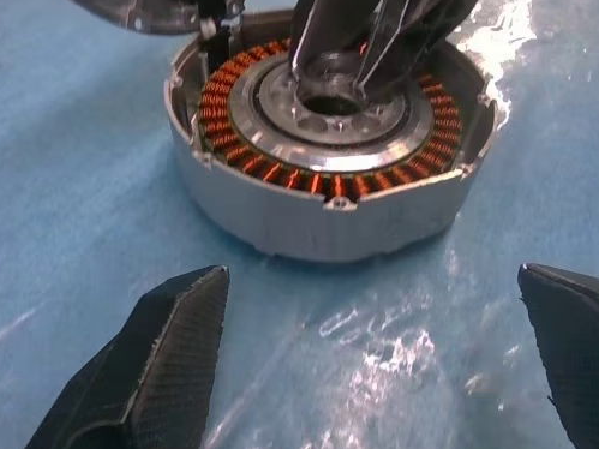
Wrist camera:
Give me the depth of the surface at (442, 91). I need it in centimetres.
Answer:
14.8 centimetres
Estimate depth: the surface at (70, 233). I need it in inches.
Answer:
5.6 inches
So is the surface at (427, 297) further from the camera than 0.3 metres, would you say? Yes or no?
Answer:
no
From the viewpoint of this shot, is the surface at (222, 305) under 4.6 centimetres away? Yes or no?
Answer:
no
